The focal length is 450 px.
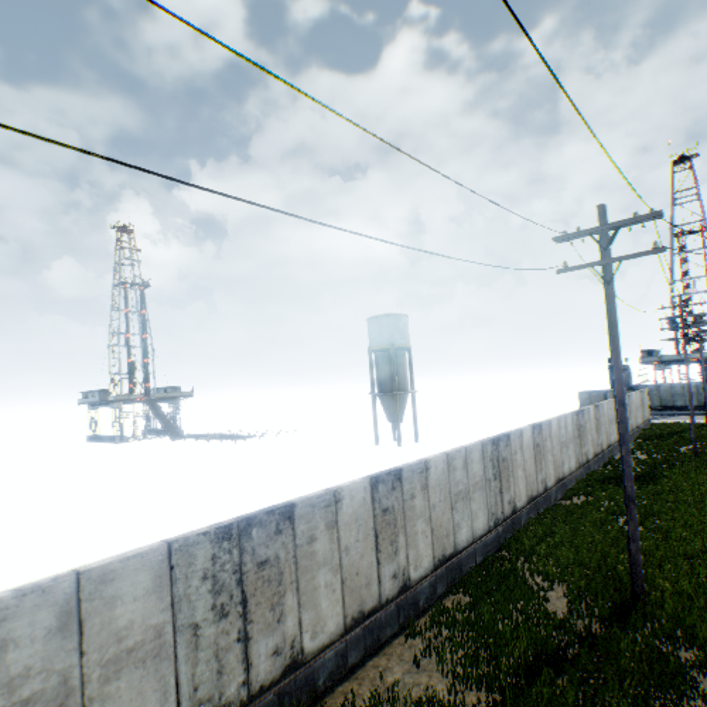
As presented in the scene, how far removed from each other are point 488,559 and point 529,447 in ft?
18.9

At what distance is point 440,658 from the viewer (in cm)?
921

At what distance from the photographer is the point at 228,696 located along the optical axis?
6875 millimetres

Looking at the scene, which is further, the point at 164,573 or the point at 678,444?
the point at 678,444

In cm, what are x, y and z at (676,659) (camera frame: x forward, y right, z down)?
(847, 600, 574)

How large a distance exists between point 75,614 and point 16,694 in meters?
0.90

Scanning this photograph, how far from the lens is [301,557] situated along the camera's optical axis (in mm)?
8379

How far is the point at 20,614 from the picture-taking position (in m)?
4.97

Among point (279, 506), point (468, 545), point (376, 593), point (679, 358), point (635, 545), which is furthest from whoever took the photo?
point (679, 358)

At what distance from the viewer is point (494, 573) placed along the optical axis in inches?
515

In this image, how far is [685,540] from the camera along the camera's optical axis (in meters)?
14.1

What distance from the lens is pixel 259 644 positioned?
7.43 meters

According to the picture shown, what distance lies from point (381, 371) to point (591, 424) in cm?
2128

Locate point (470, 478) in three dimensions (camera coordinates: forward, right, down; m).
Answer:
(14.07, 3.59, 3.95)

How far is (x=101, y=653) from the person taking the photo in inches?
219

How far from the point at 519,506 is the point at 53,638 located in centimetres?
1549

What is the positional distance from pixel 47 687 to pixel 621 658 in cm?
964

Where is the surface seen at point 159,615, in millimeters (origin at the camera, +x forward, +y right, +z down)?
(6189, -2772, 3751)

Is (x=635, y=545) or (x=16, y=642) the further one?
(x=635, y=545)

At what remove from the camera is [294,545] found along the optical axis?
8.28 m

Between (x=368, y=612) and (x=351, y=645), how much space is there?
2.52 ft

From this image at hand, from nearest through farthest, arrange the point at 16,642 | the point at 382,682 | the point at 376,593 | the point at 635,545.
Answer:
the point at 16,642
the point at 382,682
the point at 376,593
the point at 635,545

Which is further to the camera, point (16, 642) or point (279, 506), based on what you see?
point (279, 506)
